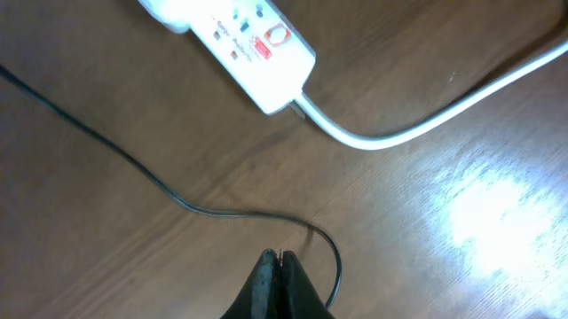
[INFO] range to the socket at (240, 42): 247 mm.
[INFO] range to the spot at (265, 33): 247 mm.
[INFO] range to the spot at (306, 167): 279 mm.
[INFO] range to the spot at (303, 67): 250 mm.
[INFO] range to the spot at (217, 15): 245 mm.
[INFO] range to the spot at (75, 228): 289 mm.
